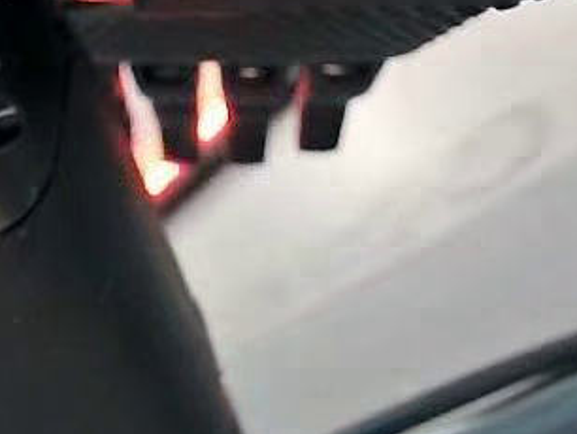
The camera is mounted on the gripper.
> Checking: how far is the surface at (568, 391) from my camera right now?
It's 29.2 centimetres away.
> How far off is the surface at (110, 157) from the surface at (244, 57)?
Straight line: 2.4 centimetres.
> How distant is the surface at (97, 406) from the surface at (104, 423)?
approx 0.3 centimetres
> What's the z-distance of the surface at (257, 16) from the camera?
The depth is 6.4 centimetres.
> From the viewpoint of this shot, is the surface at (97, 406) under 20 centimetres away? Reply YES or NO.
YES
